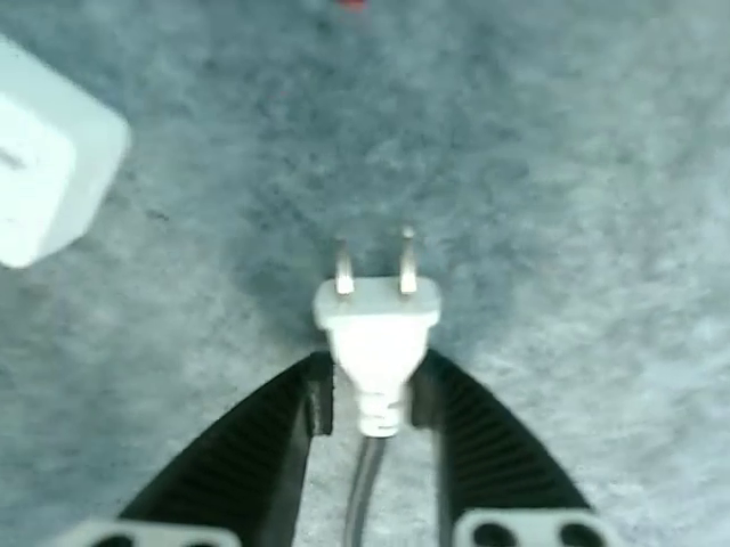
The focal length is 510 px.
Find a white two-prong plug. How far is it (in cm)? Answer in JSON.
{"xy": [376, 319], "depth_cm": 9.9}
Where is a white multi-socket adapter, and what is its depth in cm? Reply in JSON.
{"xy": [64, 143], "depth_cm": 8.1}
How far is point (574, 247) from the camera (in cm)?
10.0
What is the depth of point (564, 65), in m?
0.086
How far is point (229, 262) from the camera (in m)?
0.108
